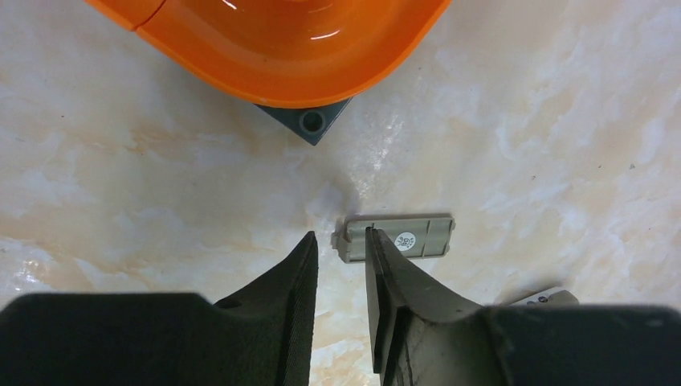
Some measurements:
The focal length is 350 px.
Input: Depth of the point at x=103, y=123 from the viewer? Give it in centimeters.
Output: 12.1cm
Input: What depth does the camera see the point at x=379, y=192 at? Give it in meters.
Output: 0.160m
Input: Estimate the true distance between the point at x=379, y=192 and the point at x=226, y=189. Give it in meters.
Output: 0.067m
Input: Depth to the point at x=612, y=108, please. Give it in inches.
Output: 6.7in
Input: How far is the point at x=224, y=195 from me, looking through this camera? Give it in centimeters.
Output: 14.3cm
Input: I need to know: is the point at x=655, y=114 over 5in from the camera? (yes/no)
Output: yes
